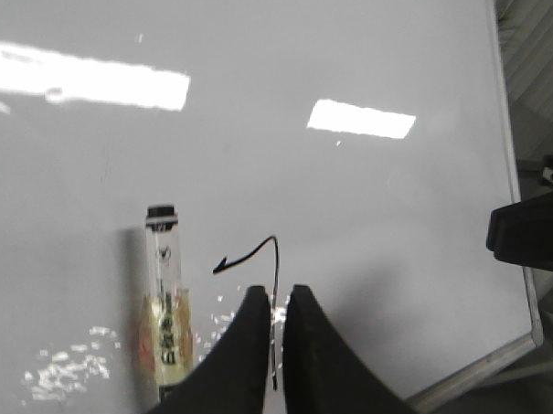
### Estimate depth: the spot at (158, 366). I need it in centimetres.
Close to 20.8 centimetres.

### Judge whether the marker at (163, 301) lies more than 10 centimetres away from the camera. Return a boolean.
True

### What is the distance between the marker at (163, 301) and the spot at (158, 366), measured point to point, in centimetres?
2.9 centimetres or so.

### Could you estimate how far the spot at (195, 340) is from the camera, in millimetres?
Approximately 239 millimetres.

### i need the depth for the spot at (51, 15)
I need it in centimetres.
Its depth is about 20.5 centimetres.

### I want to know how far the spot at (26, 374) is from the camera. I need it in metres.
It's roughly 0.190 metres from the lens.

